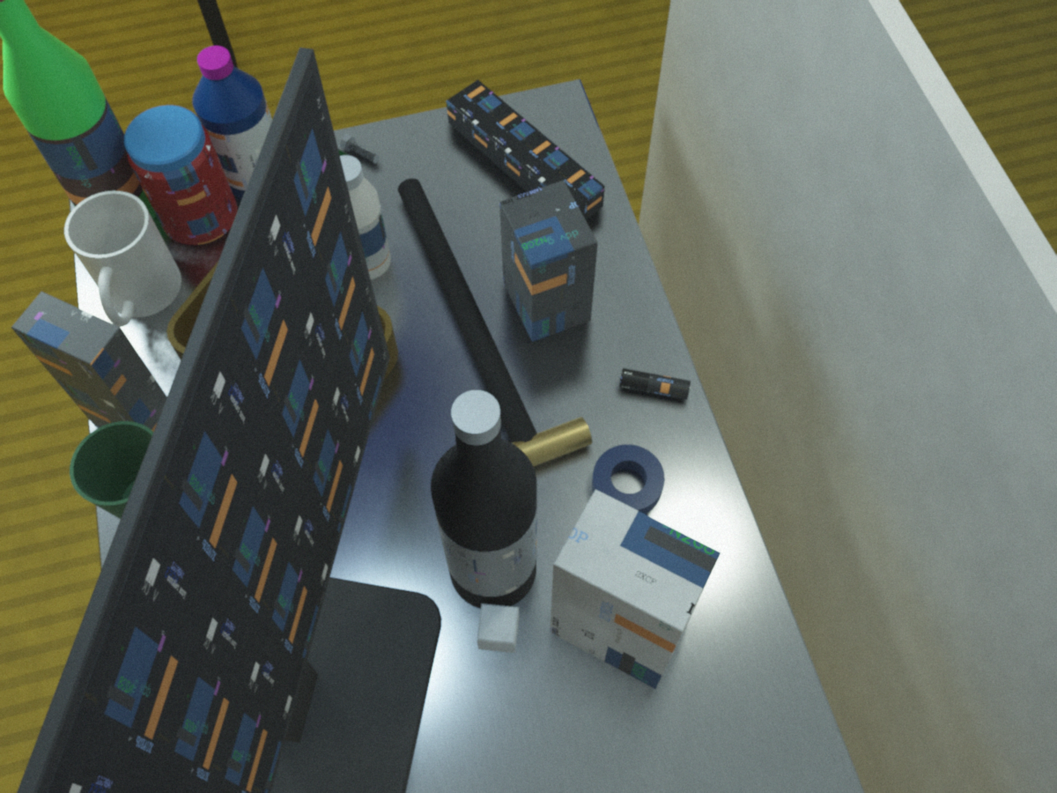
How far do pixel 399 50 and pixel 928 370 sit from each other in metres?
1.819

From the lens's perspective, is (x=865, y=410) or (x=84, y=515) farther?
(x=84, y=515)

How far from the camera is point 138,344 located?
1.017 m

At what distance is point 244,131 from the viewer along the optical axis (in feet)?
3.320

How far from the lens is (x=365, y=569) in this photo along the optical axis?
90.9 cm

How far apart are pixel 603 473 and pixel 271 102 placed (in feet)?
5.326

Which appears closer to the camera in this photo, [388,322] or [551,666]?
[551,666]

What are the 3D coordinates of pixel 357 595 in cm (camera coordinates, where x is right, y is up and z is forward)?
(-14.6, -16.9, 88.8)

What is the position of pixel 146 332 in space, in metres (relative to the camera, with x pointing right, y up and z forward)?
(-0.374, 0.063, 1.023)

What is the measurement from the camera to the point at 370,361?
0.830m

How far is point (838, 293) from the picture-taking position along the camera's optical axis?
892mm

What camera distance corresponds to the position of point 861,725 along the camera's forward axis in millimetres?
1087

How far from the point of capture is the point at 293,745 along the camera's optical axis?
831mm

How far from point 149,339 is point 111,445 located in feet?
0.509

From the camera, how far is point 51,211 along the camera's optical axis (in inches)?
83.50

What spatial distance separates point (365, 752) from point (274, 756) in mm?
115

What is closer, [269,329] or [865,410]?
[269,329]
